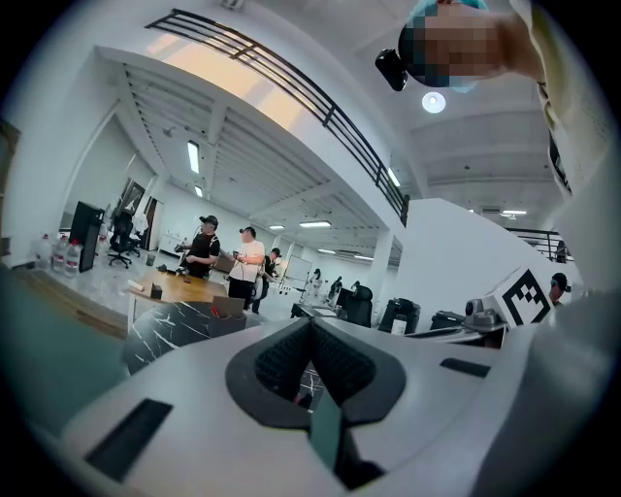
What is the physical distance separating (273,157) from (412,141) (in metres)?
4.418

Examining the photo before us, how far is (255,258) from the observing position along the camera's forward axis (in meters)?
2.231

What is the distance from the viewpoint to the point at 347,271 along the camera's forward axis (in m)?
6.737

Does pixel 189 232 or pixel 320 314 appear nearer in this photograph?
pixel 320 314

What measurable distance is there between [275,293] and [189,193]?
5373 mm

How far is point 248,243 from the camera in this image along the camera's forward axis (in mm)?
2449

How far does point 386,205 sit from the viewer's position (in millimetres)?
2706

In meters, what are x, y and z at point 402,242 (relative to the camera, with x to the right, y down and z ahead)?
(2.339, -0.119, 3.385)

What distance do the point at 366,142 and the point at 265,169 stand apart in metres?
2.100

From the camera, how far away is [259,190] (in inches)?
149.89

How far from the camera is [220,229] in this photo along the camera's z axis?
5.810 meters

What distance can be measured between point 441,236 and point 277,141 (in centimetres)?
393.6

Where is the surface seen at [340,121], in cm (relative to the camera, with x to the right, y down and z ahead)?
(49.9, -208.8, 199.3)

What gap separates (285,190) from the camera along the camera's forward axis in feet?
11.076

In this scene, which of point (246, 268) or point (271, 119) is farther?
point (246, 268)

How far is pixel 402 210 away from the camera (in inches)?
147.37

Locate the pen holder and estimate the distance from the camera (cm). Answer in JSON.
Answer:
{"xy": [228, 307], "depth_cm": 62.3}

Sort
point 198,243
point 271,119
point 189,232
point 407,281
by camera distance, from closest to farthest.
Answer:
1. point 271,119
2. point 198,243
3. point 407,281
4. point 189,232
